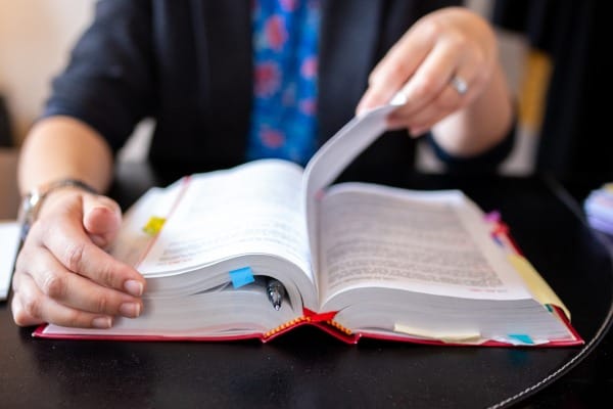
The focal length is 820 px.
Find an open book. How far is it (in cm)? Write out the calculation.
Pixel: (325, 259)
Opposite edges: (116, 242), (546, 283)
Size in pixels = √((546 − 116)² + (283 − 242)²) = 432 px
Real size ≈ 28.3 cm
Distance from the camera = focal length × real size / size in pixels = 820 × 28.3 / 432 = 53.7 cm
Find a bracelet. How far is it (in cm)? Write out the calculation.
Pixel: (41, 195)
Opposite edges: (19, 217), (78, 179)
Size in pixels = √((78 − 19)² + (217 − 179)²) = 70 px
Real size ≈ 5.1 cm
Distance from the camera = focal length × real size / size in pixels = 820 × 5.1 / 70 = 59.7 cm
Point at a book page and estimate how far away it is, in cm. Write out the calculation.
Pixel: (411, 244)
Opposite edges: (321, 224), (521, 281)
Size in pixels = √((521 − 321)² + (281 − 224)²) = 208 px
Real size ≈ 15.0 cm
Distance from the camera = focal length × real size / size in pixels = 820 × 15.0 / 208 = 59.1 cm
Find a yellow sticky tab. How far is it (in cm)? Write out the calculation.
Pixel: (441, 334)
Opposite edges: (393, 328), (482, 338)
Size in pixels = √((482 − 393)² + (338 − 328)²) = 90 px
Real size ≈ 5.6 cm
Distance from the camera = focal length × real size / size in pixels = 820 × 5.6 / 90 = 51.0 cm
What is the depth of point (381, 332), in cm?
51.5
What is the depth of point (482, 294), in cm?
52.1
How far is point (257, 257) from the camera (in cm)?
50.3
